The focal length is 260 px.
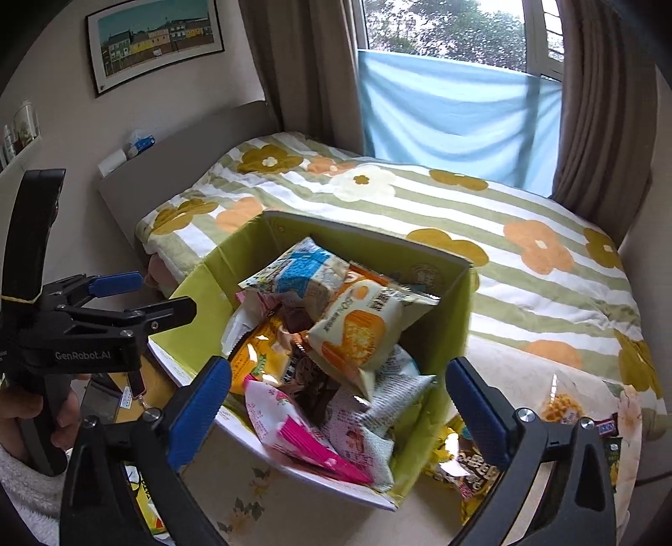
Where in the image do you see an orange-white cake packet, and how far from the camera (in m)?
(357, 331), 0.216 m

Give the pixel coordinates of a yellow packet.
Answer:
(256, 360)

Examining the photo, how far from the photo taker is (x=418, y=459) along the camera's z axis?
0.15m

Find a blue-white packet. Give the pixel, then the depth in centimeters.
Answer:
[303, 269], 27.5 centimeters

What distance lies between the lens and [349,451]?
0.627ft

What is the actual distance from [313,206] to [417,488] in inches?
35.90

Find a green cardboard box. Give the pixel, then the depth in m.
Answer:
(444, 318), 0.283 m

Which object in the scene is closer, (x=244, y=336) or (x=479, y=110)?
(x=244, y=336)

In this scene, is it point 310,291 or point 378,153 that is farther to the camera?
point 378,153

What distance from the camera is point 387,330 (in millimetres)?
215

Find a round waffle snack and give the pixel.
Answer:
[561,405]

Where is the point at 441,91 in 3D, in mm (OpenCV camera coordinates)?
(536, -1000, 954)

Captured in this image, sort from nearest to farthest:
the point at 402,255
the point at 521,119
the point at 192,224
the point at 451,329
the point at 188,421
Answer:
the point at 188,421
the point at 451,329
the point at 402,255
the point at 192,224
the point at 521,119

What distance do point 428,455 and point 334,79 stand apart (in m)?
1.49

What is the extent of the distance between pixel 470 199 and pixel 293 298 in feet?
2.88

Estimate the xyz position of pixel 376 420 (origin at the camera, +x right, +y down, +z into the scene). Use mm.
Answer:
(34, 114, 198)

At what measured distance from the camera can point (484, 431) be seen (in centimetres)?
6.9

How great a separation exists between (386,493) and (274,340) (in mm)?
187

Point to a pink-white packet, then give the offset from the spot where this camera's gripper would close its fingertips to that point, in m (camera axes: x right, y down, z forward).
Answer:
[290, 424], offset (-0.033, 0.057, 0.027)

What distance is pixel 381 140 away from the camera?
1336 mm

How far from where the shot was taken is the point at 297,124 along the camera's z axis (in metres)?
1.31

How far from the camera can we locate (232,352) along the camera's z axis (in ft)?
0.81

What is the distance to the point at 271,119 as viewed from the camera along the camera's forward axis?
1281mm
